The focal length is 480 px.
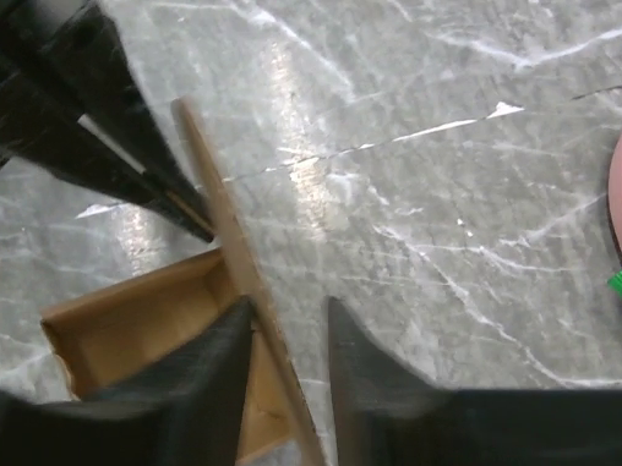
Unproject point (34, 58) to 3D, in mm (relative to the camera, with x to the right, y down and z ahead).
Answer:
(-78, -49, 135)

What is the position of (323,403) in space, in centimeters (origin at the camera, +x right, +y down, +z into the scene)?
(0.9, 11.5, 32.0)

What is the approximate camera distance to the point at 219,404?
3.47 inches

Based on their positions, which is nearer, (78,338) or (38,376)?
(78,338)

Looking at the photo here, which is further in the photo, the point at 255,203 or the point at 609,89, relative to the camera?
the point at 609,89

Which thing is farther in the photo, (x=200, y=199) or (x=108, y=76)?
(x=200, y=199)

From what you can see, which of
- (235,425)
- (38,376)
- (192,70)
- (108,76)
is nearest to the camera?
(235,425)

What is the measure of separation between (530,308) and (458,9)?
22.6 centimetres

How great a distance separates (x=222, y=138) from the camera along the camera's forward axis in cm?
34.3

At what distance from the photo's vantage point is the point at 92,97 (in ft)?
0.49

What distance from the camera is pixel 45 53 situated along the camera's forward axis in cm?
12.7

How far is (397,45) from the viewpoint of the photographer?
35.8cm

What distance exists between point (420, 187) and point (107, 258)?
0.734 feet

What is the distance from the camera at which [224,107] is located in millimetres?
346

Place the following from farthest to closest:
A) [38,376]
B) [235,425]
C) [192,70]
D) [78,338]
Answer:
1. [192,70]
2. [38,376]
3. [78,338]
4. [235,425]

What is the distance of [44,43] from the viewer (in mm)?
125

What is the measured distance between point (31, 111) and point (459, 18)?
1.055 feet

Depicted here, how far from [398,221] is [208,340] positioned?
0.25m

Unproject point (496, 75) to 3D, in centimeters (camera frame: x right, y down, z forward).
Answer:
(13.6, -11.6, 35.8)

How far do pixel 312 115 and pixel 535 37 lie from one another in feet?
0.58

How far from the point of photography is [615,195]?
1.075 ft

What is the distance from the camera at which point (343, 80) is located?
0.35m

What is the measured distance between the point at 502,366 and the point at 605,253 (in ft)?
0.36
